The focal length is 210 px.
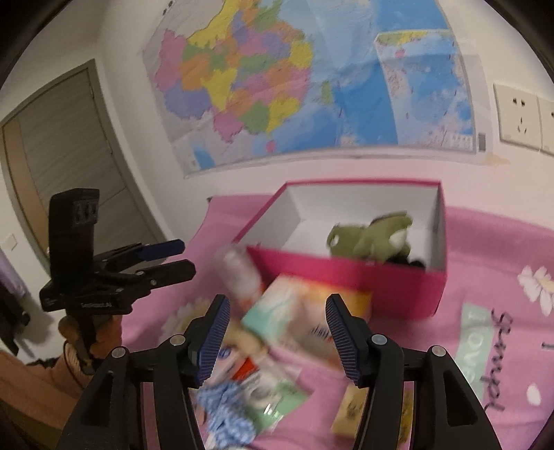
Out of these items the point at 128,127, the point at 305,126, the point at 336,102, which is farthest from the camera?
the point at 128,127

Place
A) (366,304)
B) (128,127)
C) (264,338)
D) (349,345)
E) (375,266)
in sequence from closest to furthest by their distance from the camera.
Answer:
1. (349,345)
2. (375,266)
3. (366,304)
4. (264,338)
5. (128,127)

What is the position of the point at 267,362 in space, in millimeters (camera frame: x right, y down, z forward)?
(-12, 137, 220)

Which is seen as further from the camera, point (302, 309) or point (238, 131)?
point (238, 131)

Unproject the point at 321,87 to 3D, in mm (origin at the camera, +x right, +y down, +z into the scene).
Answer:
(72, -264, 285)

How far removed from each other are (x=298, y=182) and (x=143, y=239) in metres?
1.35

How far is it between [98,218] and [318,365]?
1496mm

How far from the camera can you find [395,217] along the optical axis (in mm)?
242

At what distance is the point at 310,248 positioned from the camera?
0.38 m

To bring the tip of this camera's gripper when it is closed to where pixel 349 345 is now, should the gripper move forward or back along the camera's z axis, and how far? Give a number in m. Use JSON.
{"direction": "back", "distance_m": 0.052}

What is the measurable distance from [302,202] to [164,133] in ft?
2.23

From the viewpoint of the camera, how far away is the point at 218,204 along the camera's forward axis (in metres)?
0.65

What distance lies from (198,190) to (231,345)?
0.69m

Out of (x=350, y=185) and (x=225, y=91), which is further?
(x=225, y=91)

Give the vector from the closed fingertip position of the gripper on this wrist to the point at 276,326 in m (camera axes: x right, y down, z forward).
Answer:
(-0.003, 0.051, 0.084)

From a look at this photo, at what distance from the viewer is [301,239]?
1.352 feet

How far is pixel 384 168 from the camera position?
31.5 cm

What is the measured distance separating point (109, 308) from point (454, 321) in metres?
0.35

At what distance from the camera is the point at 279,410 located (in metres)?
0.17

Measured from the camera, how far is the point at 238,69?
0.34 meters

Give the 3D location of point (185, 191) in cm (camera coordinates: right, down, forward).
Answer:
(-41.5, -23.4, 86.6)

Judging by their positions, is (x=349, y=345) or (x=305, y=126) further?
(x=305, y=126)

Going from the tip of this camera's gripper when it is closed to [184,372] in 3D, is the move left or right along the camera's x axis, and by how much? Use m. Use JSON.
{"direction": "left", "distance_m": 0.035}

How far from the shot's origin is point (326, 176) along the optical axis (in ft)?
1.32

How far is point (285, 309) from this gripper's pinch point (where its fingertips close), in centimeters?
10.3

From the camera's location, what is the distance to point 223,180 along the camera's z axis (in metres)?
0.63

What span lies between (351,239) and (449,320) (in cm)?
17.4
